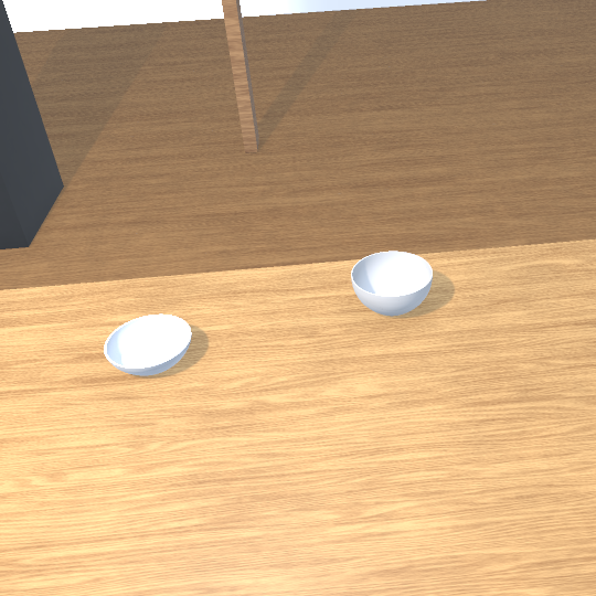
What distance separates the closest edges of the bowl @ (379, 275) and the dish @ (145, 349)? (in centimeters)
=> 19 centimeters
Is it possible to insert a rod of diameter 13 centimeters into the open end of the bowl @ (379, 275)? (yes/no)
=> No
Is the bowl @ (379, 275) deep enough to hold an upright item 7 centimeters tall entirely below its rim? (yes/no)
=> No
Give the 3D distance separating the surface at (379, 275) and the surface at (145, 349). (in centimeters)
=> 28 centimeters
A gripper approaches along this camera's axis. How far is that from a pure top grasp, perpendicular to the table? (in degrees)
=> 55 deg
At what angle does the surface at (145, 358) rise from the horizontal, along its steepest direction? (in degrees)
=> 0 deg
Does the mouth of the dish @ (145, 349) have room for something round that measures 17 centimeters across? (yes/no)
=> No
